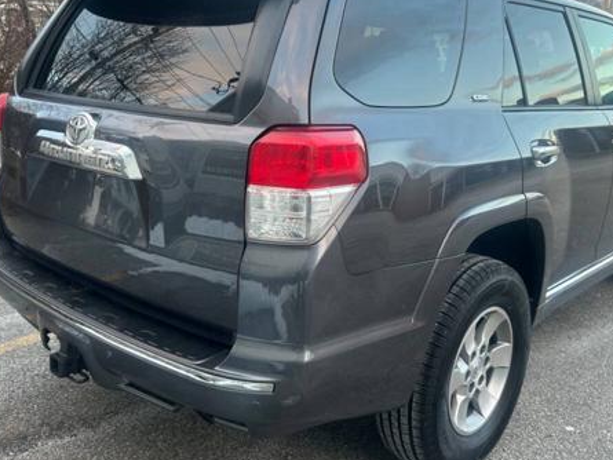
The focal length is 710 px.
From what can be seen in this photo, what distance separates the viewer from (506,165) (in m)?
2.70

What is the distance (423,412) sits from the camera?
2.51 meters

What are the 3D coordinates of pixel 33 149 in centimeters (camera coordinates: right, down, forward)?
(-104, -31, 273)

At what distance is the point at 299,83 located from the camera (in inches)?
81.1

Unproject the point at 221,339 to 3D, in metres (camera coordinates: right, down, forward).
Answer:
(-0.26, 0.34, 2.22)

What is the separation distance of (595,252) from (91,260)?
2.60 metres

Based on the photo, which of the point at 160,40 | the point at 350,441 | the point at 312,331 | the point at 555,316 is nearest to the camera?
the point at 312,331

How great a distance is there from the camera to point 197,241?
2186 millimetres

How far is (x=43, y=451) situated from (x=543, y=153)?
237 cm

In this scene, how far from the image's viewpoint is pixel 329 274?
6.73ft

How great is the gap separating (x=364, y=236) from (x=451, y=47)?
940mm

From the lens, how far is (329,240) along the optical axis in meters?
2.04

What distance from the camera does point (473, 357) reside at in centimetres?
280

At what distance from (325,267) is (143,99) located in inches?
36.3

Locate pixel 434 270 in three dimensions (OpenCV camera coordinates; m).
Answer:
(0.43, 0.13, 2.38)

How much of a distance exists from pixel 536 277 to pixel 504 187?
0.66 metres

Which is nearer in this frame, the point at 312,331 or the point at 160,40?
the point at 312,331

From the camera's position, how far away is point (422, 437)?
2.55 metres

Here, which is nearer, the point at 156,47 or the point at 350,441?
the point at 156,47

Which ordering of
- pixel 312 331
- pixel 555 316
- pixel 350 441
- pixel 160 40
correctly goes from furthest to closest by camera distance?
pixel 555 316 → pixel 350 441 → pixel 160 40 → pixel 312 331

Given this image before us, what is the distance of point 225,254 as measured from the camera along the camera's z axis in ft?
6.98

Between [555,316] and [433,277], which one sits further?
[555,316]

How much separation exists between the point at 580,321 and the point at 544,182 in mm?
1821
